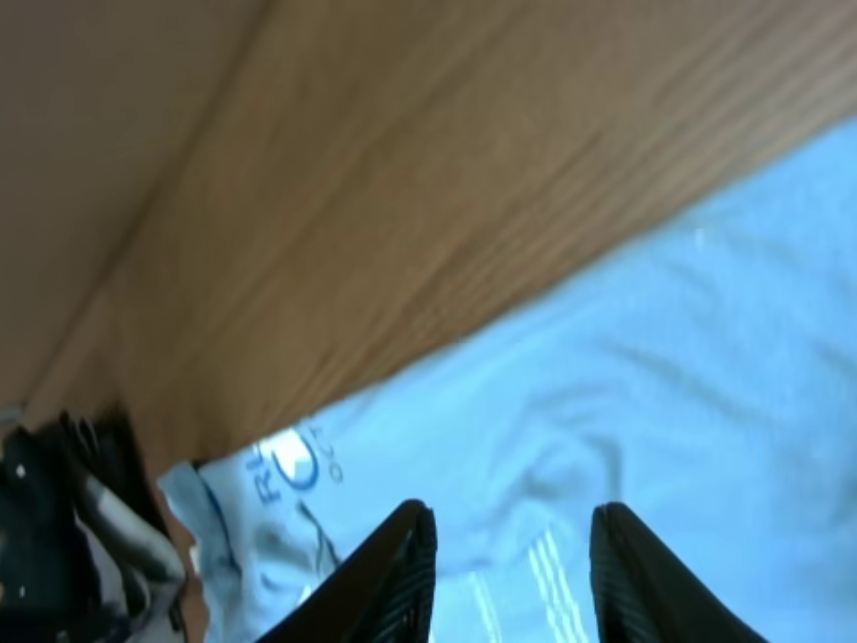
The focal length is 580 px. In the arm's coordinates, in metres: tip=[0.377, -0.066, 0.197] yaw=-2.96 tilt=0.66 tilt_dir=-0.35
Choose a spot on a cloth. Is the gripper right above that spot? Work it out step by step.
Cloth: at (784, 381)
Going straight down, the gripper lands at: (762, 355)
Error right in the picture ~ 0.009 m
Error up in the picture ~ -0.011 m
Picture right, in the arm's axes = (cos(yaw), sin(yaw)) = (cos(-2.96), sin(-2.96)) = (-0.984, -0.181)
Picture up, in the arm's axes = (-sin(yaw), cos(yaw)) = (0.181, -0.984)
Move = error right * picture right + error up * picture up = 0.009 * (-0.984, -0.181) + (-0.011) * (0.181, -0.984) = (-0.011, 0.009) m
Goal = tip + move = (0.377, -0.066) + (-0.011, 0.009) = (0.366, -0.057) m
Distance to move = sqrt((-0.011)**2 + 0.009**2) = 0.014 m
Lined up (within 0.02 m)? 0.014 < 0.02, so yes
